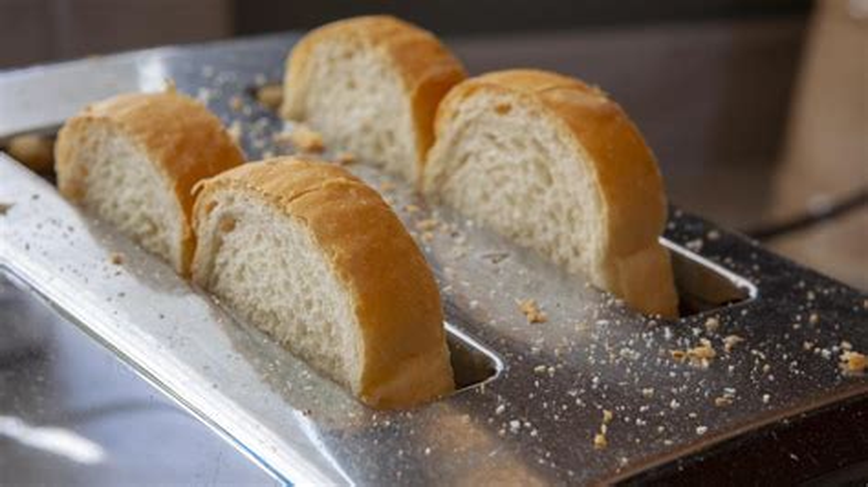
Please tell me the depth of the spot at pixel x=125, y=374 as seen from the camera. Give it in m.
0.612 meters from the camera.
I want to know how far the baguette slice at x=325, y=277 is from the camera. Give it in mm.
Its depth is about 610 millimeters.
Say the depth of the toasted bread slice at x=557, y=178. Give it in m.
0.686 meters.
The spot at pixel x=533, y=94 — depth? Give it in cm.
67.9 centimeters or so.
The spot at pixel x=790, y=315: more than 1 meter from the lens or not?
no
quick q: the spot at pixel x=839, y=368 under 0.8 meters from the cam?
yes
